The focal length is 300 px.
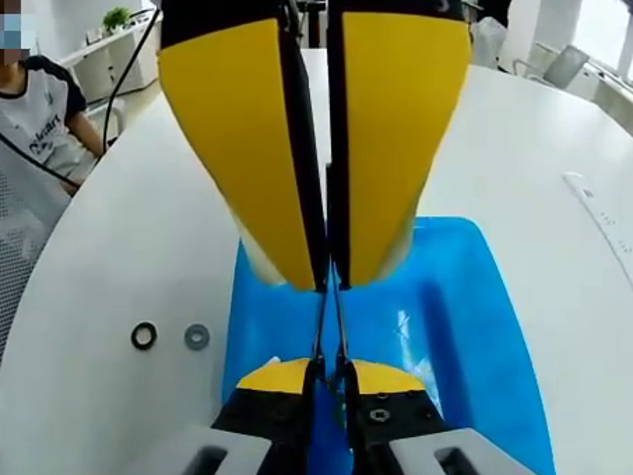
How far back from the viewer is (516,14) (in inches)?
89.69

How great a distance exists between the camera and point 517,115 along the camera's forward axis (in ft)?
1.21

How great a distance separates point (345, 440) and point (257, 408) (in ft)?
0.24

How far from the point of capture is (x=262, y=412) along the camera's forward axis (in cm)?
7.1

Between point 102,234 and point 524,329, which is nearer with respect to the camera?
point 524,329

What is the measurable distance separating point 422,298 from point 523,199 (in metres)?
0.17

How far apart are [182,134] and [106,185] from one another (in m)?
0.11

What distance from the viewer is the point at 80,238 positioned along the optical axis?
204 mm

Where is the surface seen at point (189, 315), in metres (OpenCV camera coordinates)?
(-0.078, 0.048, 0.165)

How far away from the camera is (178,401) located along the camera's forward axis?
0.424ft

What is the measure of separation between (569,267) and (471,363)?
0.15 meters

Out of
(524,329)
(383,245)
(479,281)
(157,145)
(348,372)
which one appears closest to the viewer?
(383,245)

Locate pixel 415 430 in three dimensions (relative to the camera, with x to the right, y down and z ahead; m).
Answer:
(0.024, 0.050, 0.061)

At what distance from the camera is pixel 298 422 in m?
0.07

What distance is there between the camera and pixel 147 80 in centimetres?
253.0

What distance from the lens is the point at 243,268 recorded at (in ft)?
0.41

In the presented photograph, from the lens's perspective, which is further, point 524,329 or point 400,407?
point 524,329
